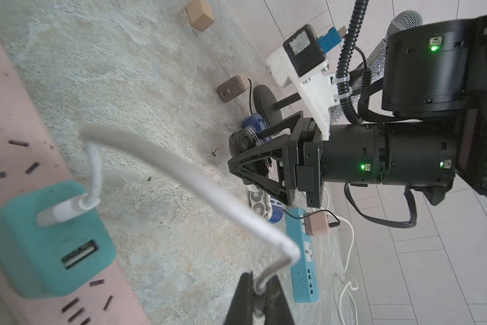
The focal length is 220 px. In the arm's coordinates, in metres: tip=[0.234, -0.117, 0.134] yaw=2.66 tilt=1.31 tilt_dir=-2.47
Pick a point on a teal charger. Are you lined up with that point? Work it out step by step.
Teal charger: at (38, 250)
Going straight down, the gripper lands at: (113, 295)
Offset right in the picture ≈ -0.063 m
Offset up in the picture ≈ 0.008 m
Picture right, in the arm's axes = (cos(yaw), sin(yaw)) = (cos(2.66), sin(2.66)) = (-0.886, 0.463)
Picture up, in the arm's axes = (-sin(yaw), cos(yaw)) = (-0.463, -0.886)
Move = offset right × picture right + offset up × picture up = -0.063 × (-0.886, 0.463) + 0.008 × (-0.463, -0.886) = (0.052, -0.036) m
New position = tip + move = (0.234, -0.117) + (0.052, -0.036) = (0.286, -0.153) m
Length of the move = √(0.052² + (-0.036)²) = 0.063 m
Lined up (within 0.02 m)? 0.063 ≥ 0.02, so no
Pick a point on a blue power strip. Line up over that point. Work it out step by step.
Blue power strip: at (302, 277)
Going straight down, the gripper lands at: (113, 295)
Offset right in the picture ≈ 0.302 m
Offset up in the picture ≈ 0.044 m
Picture right, in the arm's axes = (cos(yaw), sin(yaw)) = (cos(2.66), sin(2.66)) = (-0.886, 0.463)
Picture up, in the arm's axes = (-sin(yaw), cos(yaw)) = (-0.463, -0.886)
Move = offset right × picture right + offset up × picture up = 0.302 × (-0.886, 0.463) + 0.044 × (-0.463, -0.886) = (-0.288, 0.101) m
New position = tip + move = (0.234, -0.117) + (-0.288, 0.101) = (-0.054, -0.016) m
Length of the move = √((-0.288)² + 0.101²) = 0.305 m
Lined up already (within 0.02 m)? 0.305 ≥ 0.02, so no
